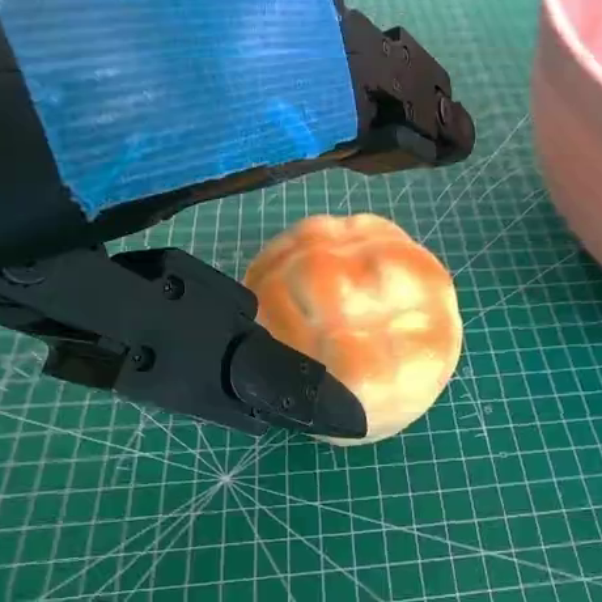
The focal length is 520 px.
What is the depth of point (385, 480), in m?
0.167
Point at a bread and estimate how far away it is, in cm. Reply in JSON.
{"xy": [352, 293], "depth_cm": 14.9}
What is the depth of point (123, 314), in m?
0.076
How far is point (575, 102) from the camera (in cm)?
14.4
